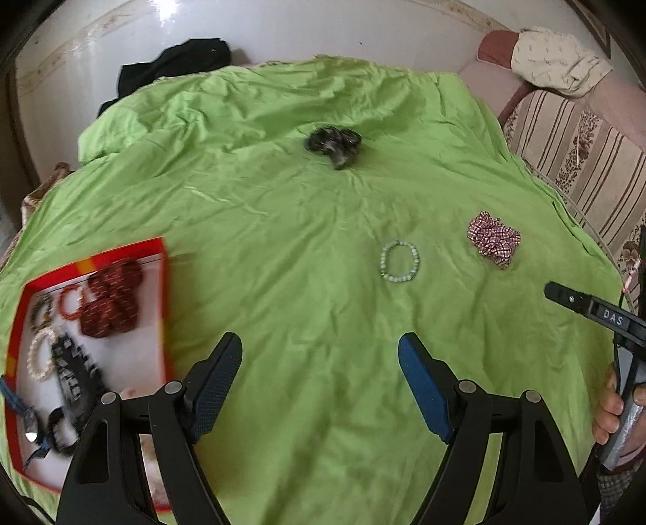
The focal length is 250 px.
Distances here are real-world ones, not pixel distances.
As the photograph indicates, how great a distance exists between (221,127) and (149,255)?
0.322 m

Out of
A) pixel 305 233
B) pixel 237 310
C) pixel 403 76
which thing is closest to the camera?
pixel 237 310

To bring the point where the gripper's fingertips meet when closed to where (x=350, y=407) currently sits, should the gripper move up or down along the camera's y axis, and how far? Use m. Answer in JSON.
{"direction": "down", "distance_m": 0.068}

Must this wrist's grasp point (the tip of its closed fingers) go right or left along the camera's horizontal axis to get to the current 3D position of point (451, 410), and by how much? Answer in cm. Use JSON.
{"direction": "right", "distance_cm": 4.2}

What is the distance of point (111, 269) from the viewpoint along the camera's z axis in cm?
18.8

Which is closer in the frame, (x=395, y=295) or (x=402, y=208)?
(x=395, y=295)

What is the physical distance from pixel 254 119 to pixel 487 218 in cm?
45.0

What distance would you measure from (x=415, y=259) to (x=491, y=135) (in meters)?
0.514

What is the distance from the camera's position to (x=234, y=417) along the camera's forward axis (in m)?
0.153

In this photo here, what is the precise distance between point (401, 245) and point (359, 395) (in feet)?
0.603

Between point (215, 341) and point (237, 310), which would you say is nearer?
point (215, 341)

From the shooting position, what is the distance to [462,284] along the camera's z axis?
25.0 cm

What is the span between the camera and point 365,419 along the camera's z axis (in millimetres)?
158

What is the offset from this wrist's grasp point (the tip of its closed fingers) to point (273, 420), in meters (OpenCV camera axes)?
(-0.035, 0.075, 0.024)

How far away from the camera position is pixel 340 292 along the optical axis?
234 mm

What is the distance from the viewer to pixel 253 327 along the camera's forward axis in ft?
0.677

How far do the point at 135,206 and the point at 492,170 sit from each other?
0.689m

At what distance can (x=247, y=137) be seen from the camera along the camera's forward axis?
43.4 centimetres

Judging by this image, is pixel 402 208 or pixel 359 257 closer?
pixel 359 257

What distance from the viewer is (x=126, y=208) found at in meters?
0.308

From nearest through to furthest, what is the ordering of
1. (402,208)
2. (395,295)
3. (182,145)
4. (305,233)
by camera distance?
(395,295)
(305,233)
(402,208)
(182,145)

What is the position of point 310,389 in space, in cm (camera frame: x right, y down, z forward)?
(-0.9, 9.2, 17.4)

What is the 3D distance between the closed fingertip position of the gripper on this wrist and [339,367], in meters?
0.074

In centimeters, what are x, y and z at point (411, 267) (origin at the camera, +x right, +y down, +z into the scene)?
(10.0, -0.3, 26.6)

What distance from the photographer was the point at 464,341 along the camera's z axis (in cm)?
20.4

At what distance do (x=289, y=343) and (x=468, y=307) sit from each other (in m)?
0.187

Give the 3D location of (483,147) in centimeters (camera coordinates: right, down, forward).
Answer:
(37.3, -28.2, 43.0)
